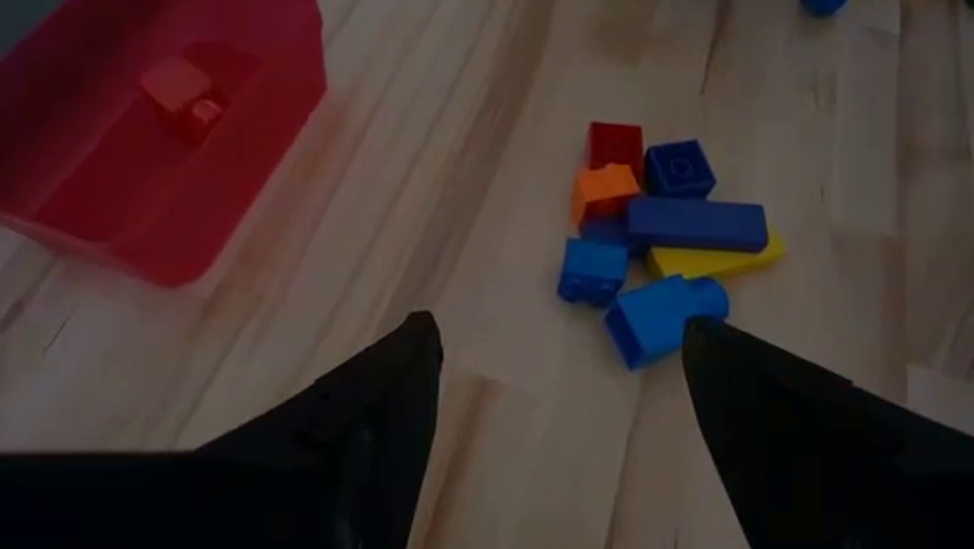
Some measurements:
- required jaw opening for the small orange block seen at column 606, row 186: 2.5 centimetres
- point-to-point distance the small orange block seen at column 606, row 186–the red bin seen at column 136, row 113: 29.7 centimetres
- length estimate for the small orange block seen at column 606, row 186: 3.7 centimetres
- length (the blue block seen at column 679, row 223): 7.7 centimetres
